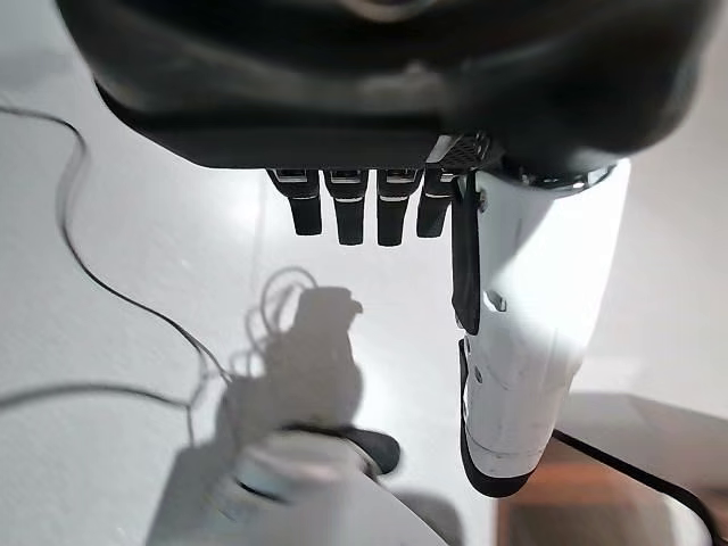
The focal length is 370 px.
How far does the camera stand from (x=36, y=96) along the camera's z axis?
2.084 ft

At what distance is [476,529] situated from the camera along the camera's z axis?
527 mm

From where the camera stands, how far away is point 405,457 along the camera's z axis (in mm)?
542

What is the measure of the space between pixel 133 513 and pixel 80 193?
1.582 ft

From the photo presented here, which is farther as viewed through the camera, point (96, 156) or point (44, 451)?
point (96, 156)

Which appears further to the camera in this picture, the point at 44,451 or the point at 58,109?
the point at 58,109

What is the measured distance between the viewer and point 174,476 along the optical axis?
495 millimetres

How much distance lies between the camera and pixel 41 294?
1.773 ft

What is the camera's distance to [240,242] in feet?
1.980

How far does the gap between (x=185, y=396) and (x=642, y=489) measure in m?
0.705

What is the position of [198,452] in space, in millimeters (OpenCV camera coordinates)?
(-243, 252, 507)

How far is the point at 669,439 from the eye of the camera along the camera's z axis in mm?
606

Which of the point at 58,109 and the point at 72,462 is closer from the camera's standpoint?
the point at 72,462

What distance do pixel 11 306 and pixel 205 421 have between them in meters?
0.329

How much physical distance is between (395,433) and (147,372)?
36.9cm

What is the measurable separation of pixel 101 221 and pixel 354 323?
1.420 ft

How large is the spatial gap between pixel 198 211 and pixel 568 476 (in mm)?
718

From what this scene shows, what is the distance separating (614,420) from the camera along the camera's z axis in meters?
0.603

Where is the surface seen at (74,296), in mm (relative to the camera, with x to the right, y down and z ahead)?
(-446, 41, 545)

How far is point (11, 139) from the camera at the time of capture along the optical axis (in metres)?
0.606

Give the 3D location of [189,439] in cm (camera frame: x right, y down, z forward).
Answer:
(-25.7, 23.6, 51.0)
